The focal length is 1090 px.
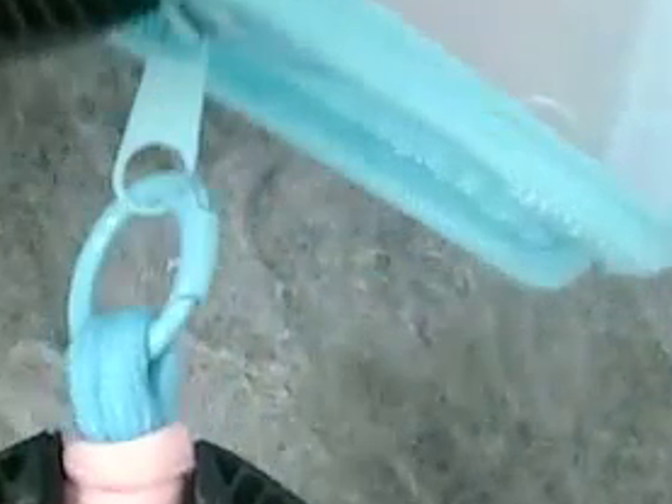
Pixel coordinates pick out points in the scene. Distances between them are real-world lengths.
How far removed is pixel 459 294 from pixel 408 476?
0.041m

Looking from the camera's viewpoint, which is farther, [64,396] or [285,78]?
[64,396]

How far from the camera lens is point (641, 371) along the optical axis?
0.250 m

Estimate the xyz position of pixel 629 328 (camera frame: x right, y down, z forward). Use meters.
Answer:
(0.063, 0.017, 0.249)

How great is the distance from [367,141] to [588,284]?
0.094 metres

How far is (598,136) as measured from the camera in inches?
8.92

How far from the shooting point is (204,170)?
22.5 centimetres

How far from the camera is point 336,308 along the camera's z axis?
23.3cm

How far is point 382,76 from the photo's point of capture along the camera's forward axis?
0.146m

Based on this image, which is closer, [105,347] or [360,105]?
[105,347]

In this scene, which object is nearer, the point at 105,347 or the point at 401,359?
the point at 105,347

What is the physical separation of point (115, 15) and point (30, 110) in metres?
0.095

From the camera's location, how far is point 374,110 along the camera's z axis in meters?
0.156

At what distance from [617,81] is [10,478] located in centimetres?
15.8

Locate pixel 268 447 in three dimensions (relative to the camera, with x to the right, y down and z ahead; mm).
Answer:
(-14, 41, 230)

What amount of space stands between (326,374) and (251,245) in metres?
0.032

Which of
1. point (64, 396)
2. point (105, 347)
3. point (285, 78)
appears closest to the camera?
point (105, 347)

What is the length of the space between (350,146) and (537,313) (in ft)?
0.291

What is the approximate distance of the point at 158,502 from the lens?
122 millimetres

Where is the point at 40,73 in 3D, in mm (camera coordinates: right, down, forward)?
(-59, -36, 216)

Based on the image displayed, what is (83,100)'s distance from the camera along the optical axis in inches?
8.59

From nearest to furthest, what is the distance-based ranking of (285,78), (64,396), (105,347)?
1. (105,347)
2. (285,78)
3. (64,396)

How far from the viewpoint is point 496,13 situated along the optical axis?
21.9 cm
